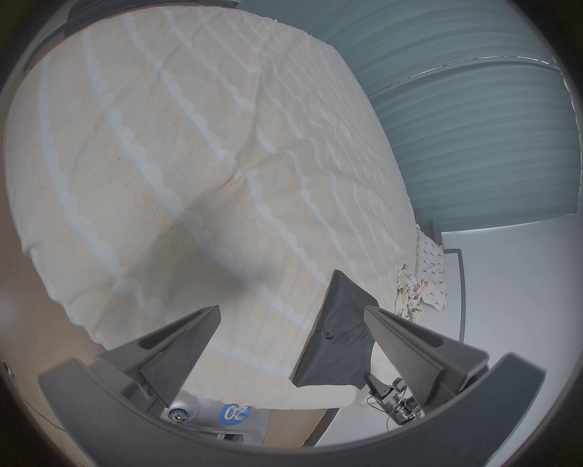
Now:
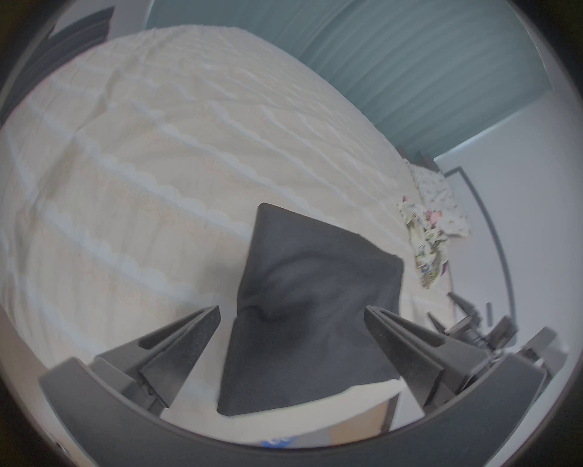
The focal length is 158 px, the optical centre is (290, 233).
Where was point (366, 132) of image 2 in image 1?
[399, 199]
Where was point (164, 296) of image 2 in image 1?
[290, 321]
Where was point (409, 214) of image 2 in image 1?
[402, 282]
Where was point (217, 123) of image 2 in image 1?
[330, 197]
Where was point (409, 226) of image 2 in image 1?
[399, 291]
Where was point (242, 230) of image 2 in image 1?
[328, 286]
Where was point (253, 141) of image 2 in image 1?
[344, 218]
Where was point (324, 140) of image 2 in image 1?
[375, 216]
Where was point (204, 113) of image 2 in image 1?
[325, 184]
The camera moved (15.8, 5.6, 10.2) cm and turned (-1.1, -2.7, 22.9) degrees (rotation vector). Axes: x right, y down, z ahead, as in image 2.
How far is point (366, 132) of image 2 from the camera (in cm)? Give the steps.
Same point in image 1: (399, 199)
Lens distortion: too large to triangulate
Depth ≈ 66.7 cm
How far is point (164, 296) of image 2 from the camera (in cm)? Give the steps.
Same point in image 1: (290, 321)
Lens distortion: too large to triangulate
Depth ≈ 10.1 cm
